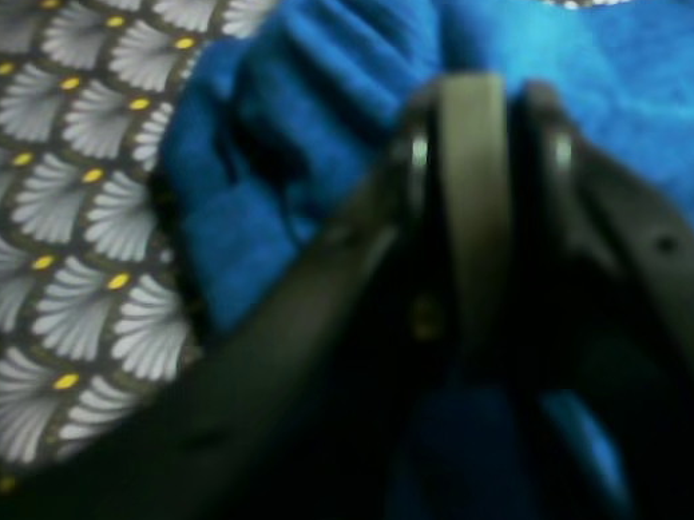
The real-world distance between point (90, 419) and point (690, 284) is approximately 7.4 inches.
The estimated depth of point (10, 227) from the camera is 9.9 inches.
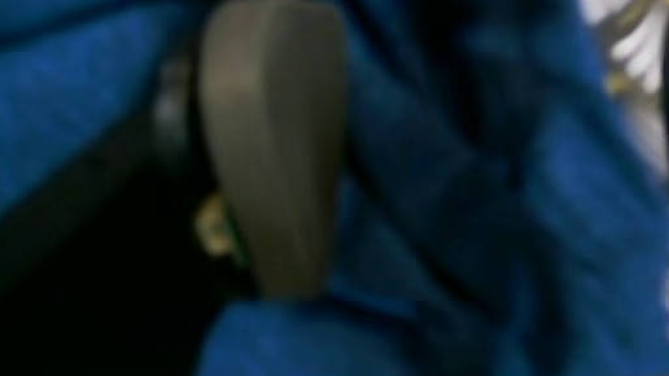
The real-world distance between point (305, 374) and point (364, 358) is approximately 0.4 inches.
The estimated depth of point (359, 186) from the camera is 5.2 inches.
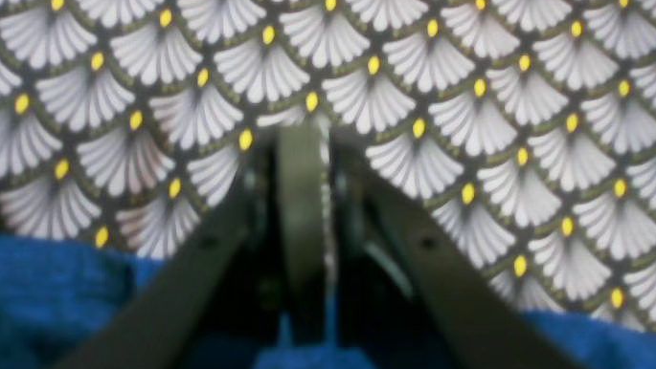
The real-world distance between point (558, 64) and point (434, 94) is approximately 2.0 inches.
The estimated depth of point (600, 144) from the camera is 7.5 inches.
